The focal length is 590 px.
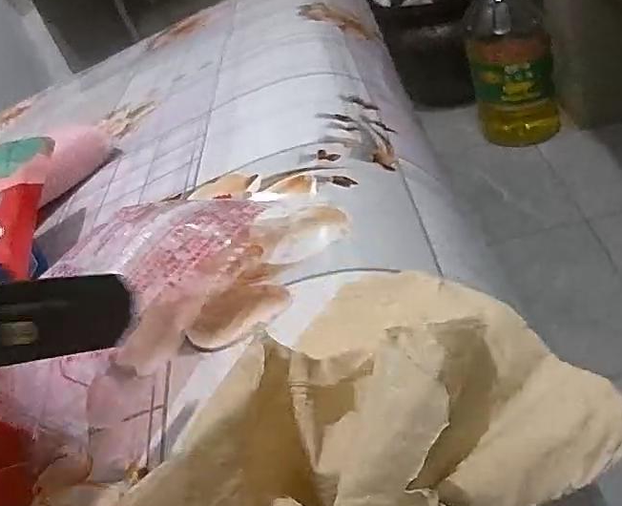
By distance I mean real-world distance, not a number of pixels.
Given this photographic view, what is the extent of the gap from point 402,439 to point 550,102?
3.487 ft

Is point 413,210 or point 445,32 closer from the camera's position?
point 413,210

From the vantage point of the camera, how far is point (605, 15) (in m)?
0.89

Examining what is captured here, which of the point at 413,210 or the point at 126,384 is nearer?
the point at 126,384

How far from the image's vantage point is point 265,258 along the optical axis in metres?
0.23

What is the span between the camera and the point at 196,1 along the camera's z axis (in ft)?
4.84

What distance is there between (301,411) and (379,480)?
0.03 m

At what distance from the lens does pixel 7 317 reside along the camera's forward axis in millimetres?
118

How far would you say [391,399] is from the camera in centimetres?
10.9

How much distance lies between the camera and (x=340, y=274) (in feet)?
0.70

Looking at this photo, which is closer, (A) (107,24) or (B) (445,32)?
(B) (445,32)

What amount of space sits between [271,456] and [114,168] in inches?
12.44

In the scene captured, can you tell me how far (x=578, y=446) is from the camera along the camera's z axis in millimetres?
113

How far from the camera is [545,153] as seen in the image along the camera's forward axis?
1.01m

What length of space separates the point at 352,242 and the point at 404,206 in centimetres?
4.0

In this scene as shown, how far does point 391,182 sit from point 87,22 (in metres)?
1.32

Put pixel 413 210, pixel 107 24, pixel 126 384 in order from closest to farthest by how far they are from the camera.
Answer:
pixel 126 384 → pixel 413 210 → pixel 107 24

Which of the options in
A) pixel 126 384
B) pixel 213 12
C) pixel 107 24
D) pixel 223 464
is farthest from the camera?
pixel 107 24

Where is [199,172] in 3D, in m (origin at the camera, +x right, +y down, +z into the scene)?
(-0.062, -0.046, 0.322)

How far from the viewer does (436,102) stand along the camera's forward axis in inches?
48.08

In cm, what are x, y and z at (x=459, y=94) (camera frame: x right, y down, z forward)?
(29.6, -34.3, 117.8)

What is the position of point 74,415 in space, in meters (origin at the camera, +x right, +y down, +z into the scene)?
(-0.089, 0.055, 0.200)

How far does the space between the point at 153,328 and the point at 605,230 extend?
783 millimetres
